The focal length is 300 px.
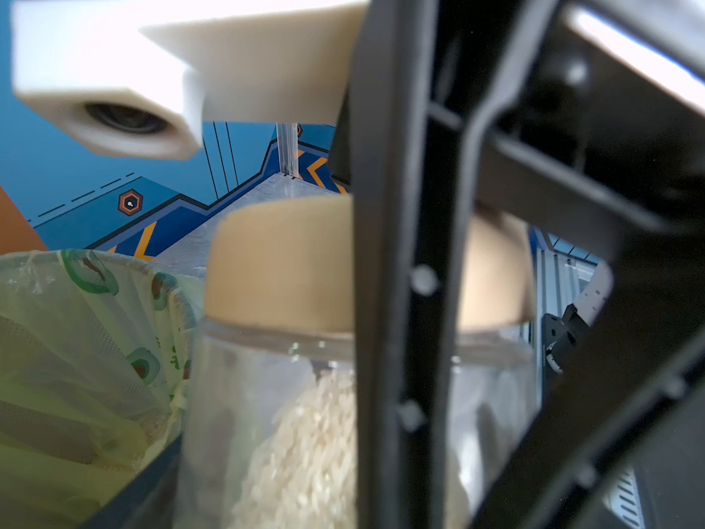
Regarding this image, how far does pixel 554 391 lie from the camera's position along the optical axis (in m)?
0.062

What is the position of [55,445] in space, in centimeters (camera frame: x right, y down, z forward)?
(-26.3, 15.0, 26.5)

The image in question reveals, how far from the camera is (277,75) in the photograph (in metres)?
0.075

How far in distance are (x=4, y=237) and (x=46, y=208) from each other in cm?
5.9

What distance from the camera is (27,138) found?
15.41 inches

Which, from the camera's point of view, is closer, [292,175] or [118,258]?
[118,258]

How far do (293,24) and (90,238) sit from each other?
0.613 metres

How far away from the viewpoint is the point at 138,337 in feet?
0.904

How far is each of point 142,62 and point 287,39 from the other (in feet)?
0.104

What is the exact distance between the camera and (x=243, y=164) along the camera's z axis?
77.3 cm

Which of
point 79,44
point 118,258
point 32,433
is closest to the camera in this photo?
point 79,44

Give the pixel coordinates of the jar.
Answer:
[261,411]

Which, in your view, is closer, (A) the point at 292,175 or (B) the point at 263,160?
(B) the point at 263,160

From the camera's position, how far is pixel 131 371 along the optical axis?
0.981 ft

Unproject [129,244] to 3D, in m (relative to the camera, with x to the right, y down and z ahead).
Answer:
(-0.424, -0.037, 0.564)

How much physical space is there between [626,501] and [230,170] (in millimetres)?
901

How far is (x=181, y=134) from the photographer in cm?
7.7

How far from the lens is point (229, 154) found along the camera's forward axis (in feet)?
2.358
